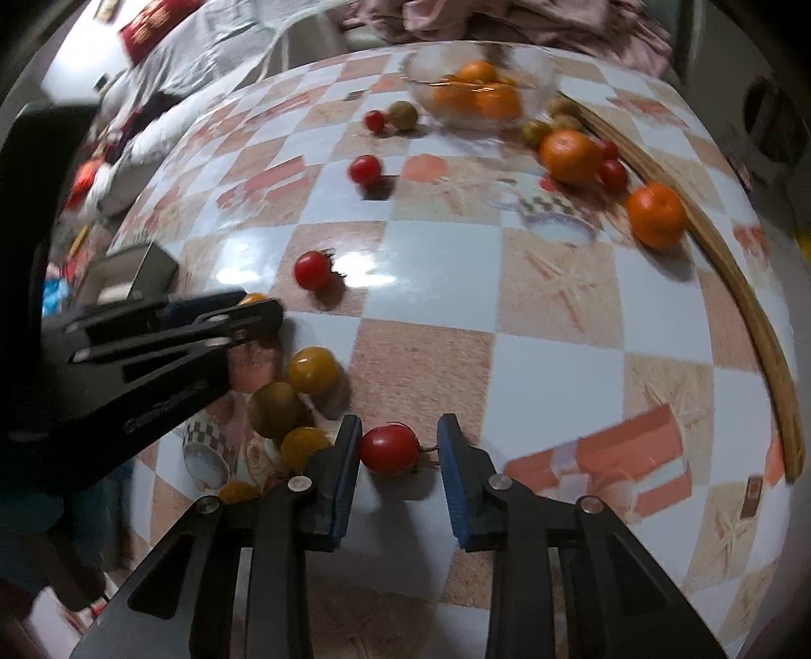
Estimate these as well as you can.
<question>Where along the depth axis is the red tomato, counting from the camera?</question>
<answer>4.4 inches</answer>
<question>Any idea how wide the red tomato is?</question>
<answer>1.0 inches</answer>
